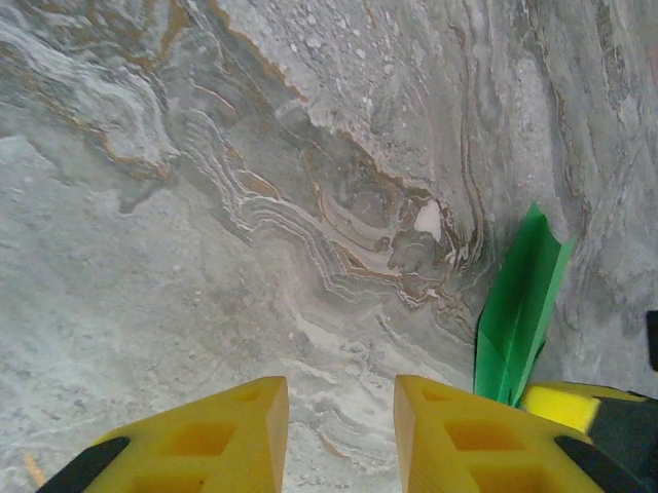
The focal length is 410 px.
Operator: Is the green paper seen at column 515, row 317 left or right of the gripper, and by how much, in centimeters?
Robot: 10.7 centimeters right.
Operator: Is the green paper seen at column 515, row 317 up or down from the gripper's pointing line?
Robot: Down.
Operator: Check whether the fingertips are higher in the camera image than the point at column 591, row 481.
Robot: Yes.
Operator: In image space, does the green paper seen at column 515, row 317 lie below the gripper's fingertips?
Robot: No.
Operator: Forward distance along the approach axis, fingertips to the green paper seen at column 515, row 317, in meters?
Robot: Around 0.133 meters.
